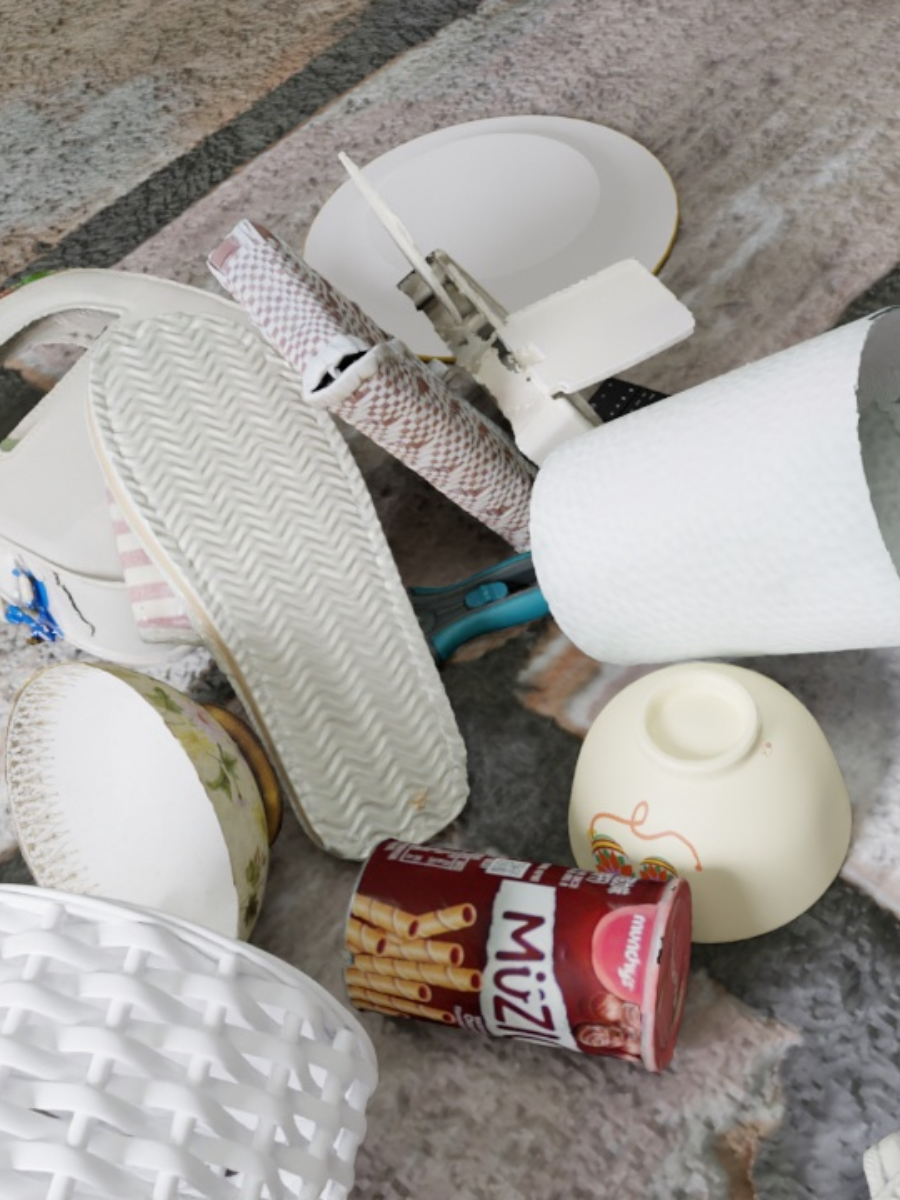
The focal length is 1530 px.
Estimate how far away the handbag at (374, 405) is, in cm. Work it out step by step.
Edge pixels: (210, 253), (528, 523)
Physical size ~ 19.5 cm
Size in the image = sqrt((528 - 210)**2 + (523 - 253)**2) = 417 px
Depth = focal length * physical size / size in the image = 1530 * 19.5 / 417 = 71.5 cm
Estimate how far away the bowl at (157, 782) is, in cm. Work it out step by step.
Edge pixels: (4, 756), (276, 830)
Physical size ~ 11.7 cm
Size in the image = sqrt((276 - 4)**2 + (830 - 756)**2) = 282 px
Depth = focal length * physical size / size in the image = 1530 * 11.7 / 282 = 63.5 cm
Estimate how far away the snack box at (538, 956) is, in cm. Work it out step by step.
Edge pixels: (346, 931), (688, 978)
Physical size ~ 13.2 cm
Size in the image = sqrt((688 - 346)**2 + (978 - 931)**2) = 345 px
Depth = focal length * physical size / size in the image = 1530 * 13.2 / 345 = 58.5 cm
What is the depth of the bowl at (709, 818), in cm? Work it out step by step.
Edge pixels: (567, 808), (851, 808)
Physical size ~ 11.4 cm
Size in the image = 851 - 567 = 284 px
Depth = focal length * physical size / size in the image = 1530 * 11.4 / 284 = 61.4 cm
